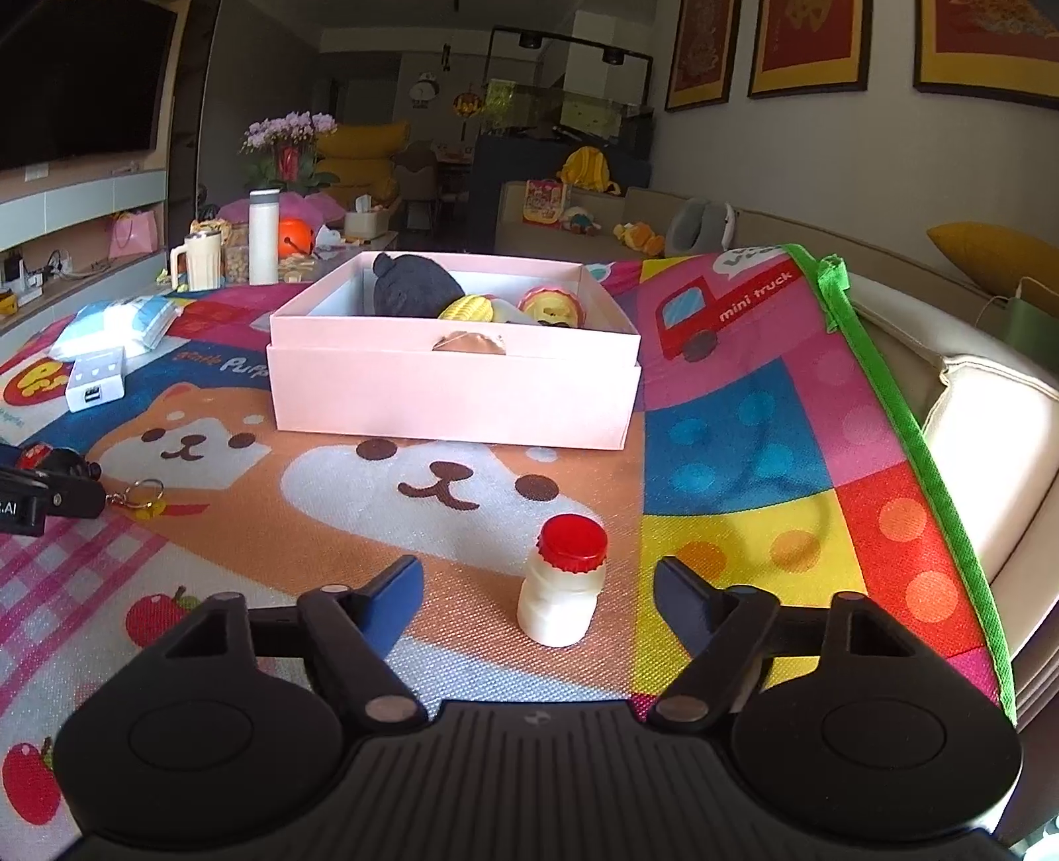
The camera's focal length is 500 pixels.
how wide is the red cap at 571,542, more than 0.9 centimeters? yes
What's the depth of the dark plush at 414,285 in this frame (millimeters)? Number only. 335
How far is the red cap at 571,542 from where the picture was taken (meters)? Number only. 0.146
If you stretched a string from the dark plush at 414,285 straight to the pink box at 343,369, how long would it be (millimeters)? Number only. 121
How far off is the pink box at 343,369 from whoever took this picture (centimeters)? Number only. 24.1
